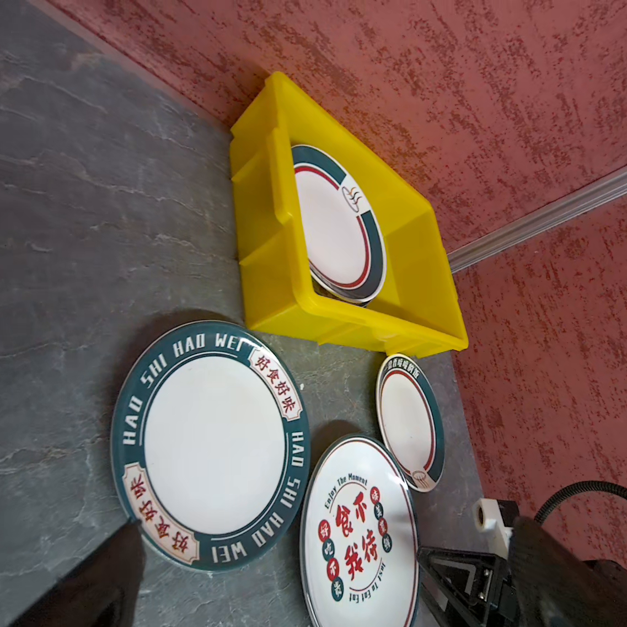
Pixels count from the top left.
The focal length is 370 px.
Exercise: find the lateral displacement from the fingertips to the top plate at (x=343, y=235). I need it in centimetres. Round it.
right 2 centimetres
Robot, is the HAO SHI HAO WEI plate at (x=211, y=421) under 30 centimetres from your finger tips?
yes
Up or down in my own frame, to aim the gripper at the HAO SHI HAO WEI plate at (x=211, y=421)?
down
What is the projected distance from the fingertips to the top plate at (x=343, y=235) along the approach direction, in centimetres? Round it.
40 centimetres
